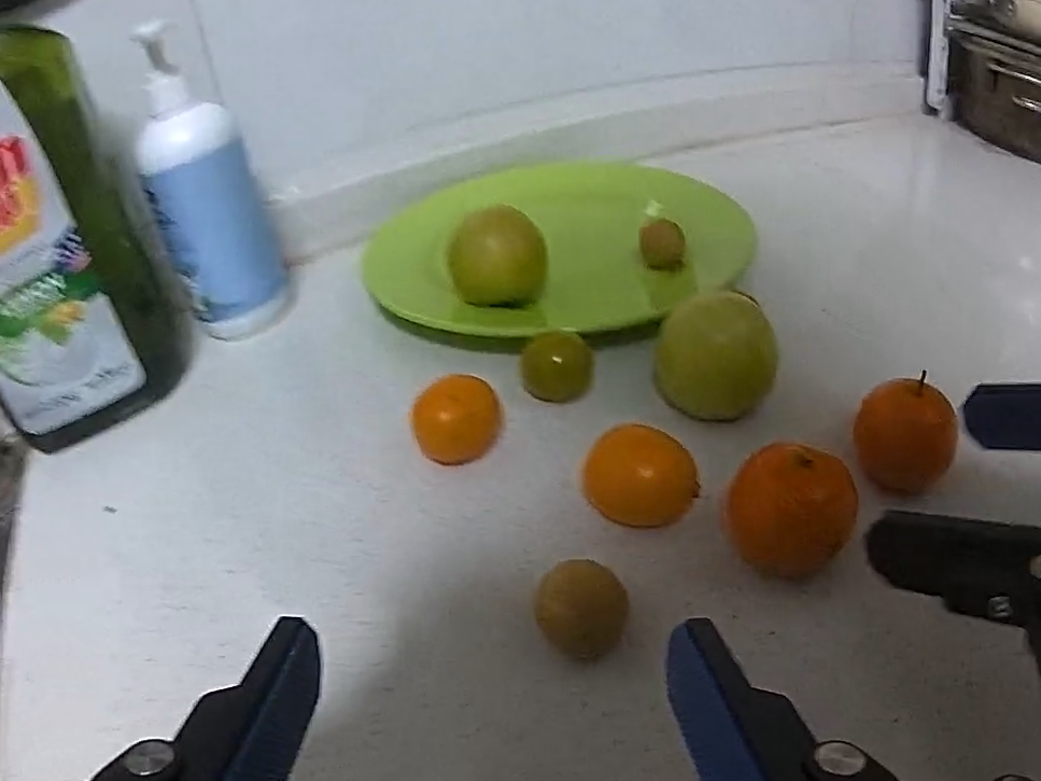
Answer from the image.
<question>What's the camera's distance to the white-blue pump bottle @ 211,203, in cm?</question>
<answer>30.1cm</answer>
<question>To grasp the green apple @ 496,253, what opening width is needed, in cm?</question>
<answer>4.8cm</answer>
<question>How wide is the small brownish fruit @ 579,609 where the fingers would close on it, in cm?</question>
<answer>2.9cm</answer>
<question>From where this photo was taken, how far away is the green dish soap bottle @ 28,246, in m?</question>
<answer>0.238m</answer>
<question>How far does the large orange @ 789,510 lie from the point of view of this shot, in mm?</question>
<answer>176mm</answer>
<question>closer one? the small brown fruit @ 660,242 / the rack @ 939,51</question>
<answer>the small brown fruit</answer>
